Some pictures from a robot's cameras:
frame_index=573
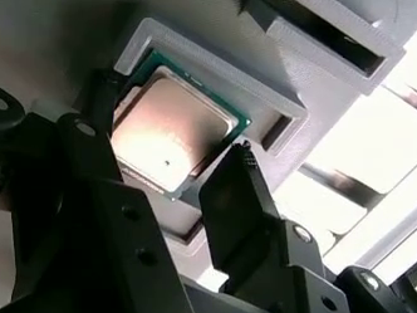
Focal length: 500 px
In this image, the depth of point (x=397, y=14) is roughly 15.6 centimetres.
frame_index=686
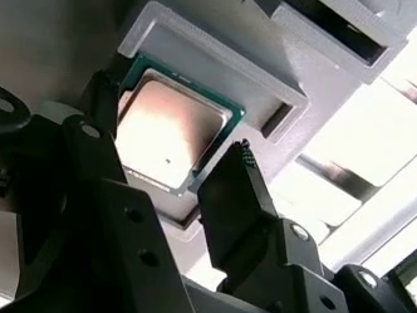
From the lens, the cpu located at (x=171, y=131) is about 15.1 centimetres away.
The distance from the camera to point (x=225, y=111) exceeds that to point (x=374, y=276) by 3.0 centimetres.
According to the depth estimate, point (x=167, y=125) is 14.9 centimetres from the camera.
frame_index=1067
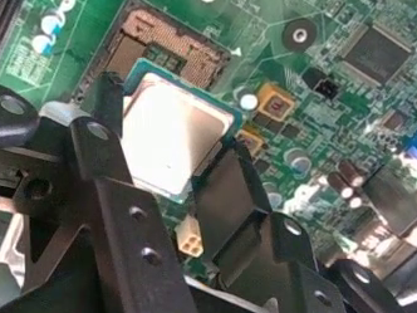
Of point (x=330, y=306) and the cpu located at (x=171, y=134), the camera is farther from the cpu located at (x=171, y=134).
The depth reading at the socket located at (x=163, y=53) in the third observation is 17.4 centimetres.
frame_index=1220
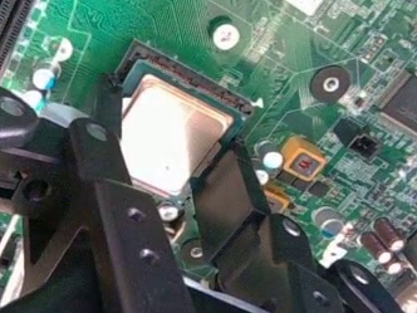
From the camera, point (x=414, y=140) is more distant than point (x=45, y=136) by 6.7 centimetres.
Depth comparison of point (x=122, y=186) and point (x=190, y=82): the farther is point (x=190, y=82).
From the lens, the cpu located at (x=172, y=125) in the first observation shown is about 14.8 centimetres away.
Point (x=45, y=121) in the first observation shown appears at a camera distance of 11.4 centimetres.
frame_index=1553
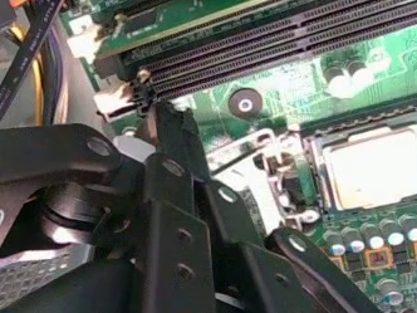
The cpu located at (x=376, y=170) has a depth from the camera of 19.3 centimetres.
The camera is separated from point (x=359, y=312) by 10.8 centimetres.
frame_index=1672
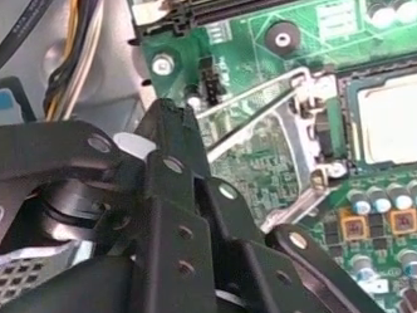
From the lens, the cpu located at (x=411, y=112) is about 18.7 centimetres away.
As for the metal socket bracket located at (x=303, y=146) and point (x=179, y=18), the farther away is the metal socket bracket located at (x=303, y=146).
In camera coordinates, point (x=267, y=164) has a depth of 20.9 centimetres.
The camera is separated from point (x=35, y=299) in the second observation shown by 7.1 centimetres.
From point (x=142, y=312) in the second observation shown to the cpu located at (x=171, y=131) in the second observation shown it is 8.7 centimetres.
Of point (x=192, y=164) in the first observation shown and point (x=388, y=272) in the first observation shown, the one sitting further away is point (x=388, y=272) in the first observation shown.
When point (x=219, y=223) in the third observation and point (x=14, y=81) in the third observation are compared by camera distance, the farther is point (x=14, y=81) in the third observation.
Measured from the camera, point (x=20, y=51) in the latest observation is 19.9 centimetres away.
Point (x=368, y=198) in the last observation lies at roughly 21.0 centimetres from the camera.
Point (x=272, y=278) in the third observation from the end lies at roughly 10.7 centimetres from the camera.
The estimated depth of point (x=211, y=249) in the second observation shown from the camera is 14.3 centimetres.
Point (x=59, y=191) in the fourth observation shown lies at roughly 10.4 centimetres from the camera.
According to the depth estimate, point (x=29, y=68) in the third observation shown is 17.1 centimetres from the camera.
